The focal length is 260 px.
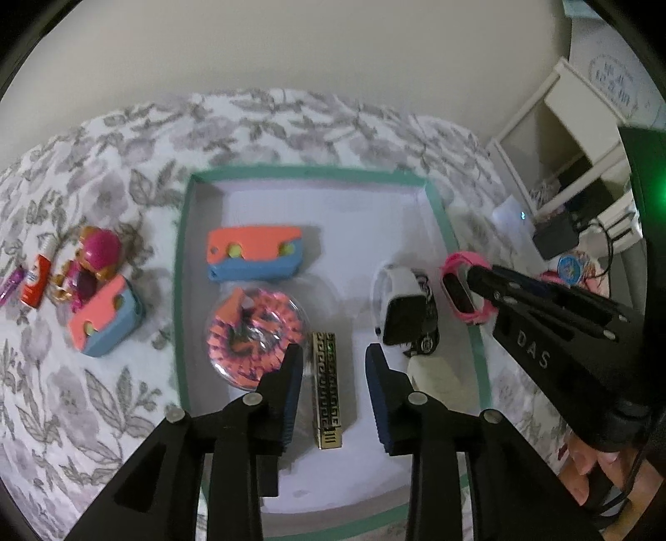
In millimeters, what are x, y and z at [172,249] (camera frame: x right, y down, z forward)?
(-133, -30, 183)

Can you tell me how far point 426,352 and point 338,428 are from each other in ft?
0.296

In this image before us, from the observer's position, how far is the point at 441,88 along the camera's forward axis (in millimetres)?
309

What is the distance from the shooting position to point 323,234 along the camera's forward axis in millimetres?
218

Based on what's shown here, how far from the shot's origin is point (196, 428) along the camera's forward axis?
0.064m

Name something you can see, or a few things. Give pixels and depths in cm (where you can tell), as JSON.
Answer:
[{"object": "pink doll", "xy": [96, 258]}, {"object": "teal-rimmed tray", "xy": [183, 266], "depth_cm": 16.4}, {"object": "black toy car", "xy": [429, 329], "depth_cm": 18.9}, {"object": "gold patterned bar", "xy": [329, 389], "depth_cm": 15.8}, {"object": "orange-and-blue block", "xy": [254, 258], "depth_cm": 17.5}, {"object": "clear round case", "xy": [254, 329]}]

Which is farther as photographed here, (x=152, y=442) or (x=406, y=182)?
(x=406, y=182)

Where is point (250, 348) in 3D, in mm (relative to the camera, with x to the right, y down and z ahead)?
(-51, 39, 153)

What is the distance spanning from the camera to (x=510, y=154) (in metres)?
0.447

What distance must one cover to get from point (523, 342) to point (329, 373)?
0.120m

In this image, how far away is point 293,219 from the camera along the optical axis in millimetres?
215

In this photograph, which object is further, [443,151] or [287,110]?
[443,151]

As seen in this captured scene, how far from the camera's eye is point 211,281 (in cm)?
18.2

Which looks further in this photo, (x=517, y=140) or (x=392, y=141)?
(x=517, y=140)

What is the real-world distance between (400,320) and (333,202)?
130 mm

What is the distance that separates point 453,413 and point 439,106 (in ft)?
1.570

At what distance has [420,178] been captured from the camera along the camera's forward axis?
23.9cm

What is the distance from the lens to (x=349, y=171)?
0.220 m
